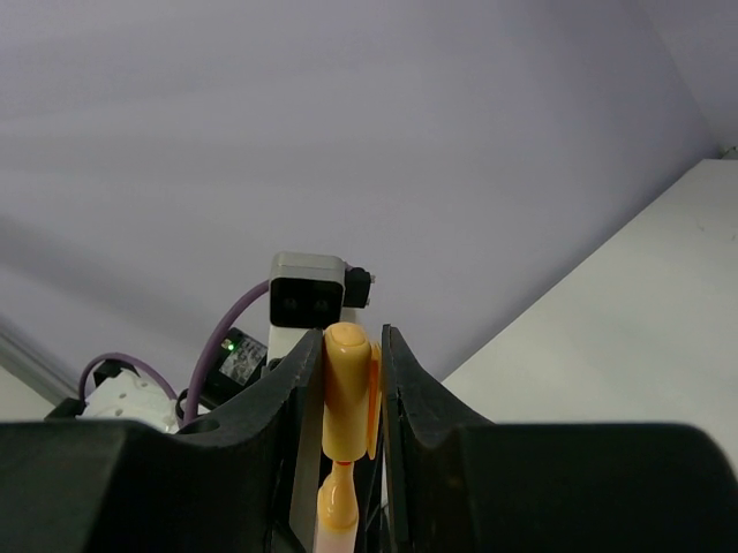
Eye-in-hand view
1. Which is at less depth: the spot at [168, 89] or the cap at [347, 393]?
cap at [347, 393]
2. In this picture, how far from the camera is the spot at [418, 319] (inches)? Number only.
29.8
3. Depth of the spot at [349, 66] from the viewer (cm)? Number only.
64.2
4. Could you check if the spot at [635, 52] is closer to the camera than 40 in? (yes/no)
yes
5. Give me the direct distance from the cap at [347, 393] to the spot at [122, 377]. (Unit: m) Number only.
0.401
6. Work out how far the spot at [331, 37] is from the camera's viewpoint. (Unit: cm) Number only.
62.8
